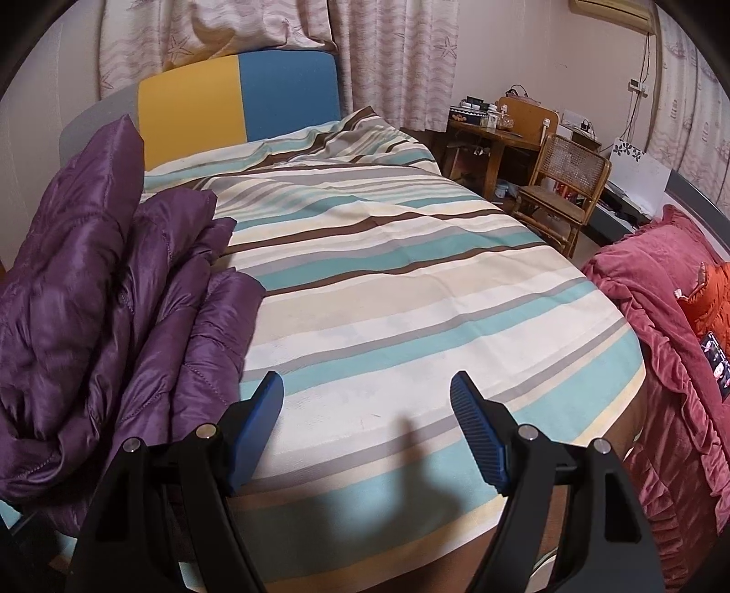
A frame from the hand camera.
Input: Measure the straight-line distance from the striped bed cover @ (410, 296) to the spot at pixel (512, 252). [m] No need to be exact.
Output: 0.16 m or so.
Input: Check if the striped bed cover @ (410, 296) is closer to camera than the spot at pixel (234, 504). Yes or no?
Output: no
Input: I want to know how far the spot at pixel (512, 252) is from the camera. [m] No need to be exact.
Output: Maybe 0.29 m.
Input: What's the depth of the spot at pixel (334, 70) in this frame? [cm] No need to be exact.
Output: 82 cm or so.
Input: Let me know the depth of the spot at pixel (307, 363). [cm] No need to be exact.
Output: About 18 cm.
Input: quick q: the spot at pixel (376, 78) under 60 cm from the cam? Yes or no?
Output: no
